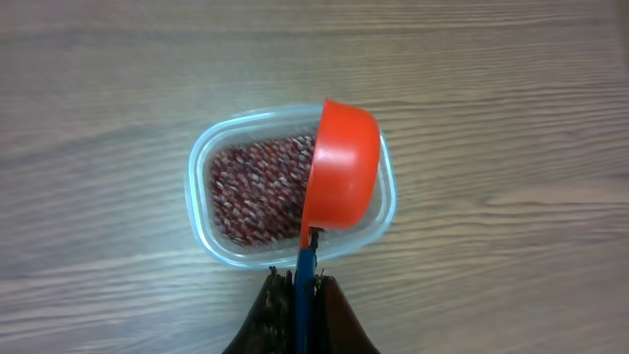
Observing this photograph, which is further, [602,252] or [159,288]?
[602,252]

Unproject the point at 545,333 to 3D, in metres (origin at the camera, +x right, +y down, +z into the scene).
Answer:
(0.259, 0.175, 0.350)

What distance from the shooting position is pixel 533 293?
13.88 inches

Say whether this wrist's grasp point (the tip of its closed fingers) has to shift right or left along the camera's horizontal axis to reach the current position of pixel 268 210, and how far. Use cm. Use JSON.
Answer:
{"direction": "left", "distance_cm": 3.6}

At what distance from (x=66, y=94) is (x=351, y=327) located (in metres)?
0.340

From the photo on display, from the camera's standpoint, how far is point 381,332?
0.317m

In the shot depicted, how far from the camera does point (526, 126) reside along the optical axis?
0.377m

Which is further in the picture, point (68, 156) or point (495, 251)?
point (495, 251)

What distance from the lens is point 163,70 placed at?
307 mm

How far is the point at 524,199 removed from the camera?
36.4 cm

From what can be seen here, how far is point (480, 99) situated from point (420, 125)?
0.086 m

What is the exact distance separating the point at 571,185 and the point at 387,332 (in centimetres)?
28.3

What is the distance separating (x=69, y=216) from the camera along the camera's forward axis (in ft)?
0.910

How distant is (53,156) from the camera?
281 millimetres

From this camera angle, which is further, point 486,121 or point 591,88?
point 591,88

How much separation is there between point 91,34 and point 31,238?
192 mm

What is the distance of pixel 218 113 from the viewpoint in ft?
1.025

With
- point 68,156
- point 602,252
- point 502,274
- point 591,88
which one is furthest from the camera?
point 591,88

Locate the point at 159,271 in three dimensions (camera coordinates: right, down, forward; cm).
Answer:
(-13.7, 8.7, 28.6)

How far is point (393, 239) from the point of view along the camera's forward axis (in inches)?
12.99

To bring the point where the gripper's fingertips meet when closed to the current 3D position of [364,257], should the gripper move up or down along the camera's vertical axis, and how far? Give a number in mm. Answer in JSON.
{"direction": "down", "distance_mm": 47}

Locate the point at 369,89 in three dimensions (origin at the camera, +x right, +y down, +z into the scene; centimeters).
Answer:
(6.2, -9.3, 34.5)

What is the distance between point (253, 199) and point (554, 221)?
0.349 m

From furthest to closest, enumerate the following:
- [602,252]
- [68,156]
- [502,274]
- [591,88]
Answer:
[591,88]
[602,252]
[502,274]
[68,156]

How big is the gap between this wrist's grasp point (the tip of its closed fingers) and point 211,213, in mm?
170

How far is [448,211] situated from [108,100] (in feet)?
1.176

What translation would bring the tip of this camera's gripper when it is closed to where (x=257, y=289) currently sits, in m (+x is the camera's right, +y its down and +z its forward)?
(-0.051, 0.072, 0.205)
